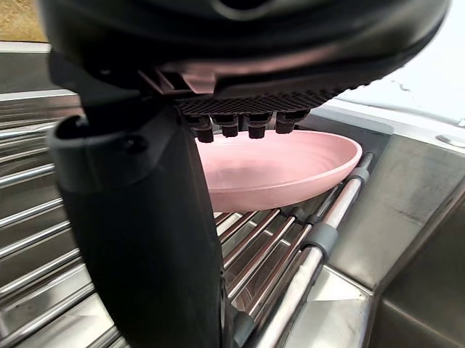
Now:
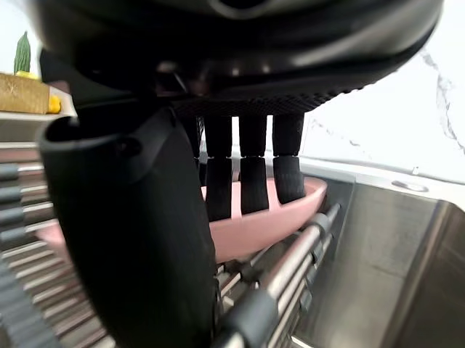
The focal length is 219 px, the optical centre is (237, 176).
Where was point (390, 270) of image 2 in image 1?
[413, 215]
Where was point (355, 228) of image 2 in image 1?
[389, 178]
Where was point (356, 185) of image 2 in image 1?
[399, 138]
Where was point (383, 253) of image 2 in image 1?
[410, 200]
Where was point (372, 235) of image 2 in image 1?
[403, 184]
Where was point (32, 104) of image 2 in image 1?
hidden
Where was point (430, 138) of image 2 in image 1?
out of view
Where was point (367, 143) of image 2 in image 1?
[418, 89]
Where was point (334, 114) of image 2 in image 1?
hidden
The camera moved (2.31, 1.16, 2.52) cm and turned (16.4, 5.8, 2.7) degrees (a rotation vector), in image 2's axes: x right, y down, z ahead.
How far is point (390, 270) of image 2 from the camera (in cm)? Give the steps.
In image 1: (413, 215)
Lens distortion: small
Without the rotation = (413, 215) rotated by (-16.4, -5.8, -2.7) degrees = (396, 271)
Disparity in x = 396 - 390 = 6 px, too small to triangulate
Estimated depth: about 19.7 cm
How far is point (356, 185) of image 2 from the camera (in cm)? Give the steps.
In image 1: (399, 138)
Lens distortion: small
Without the rotation = (399, 138) rotated by (-16.4, -5.8, -2.7) degrees = (365, 195)
Disparity in y = 195 - 185 = 10 px
Pixels from centre = 195 - 176 = 19 px
Depth = (focal length * move down - pixels from centre * move ahead) / disparity = (219 * 1.16 - 19 * 2.52) / 10 = (254.04 - 47.88) / 10 = 206.16 / 10 = 20.6 cm
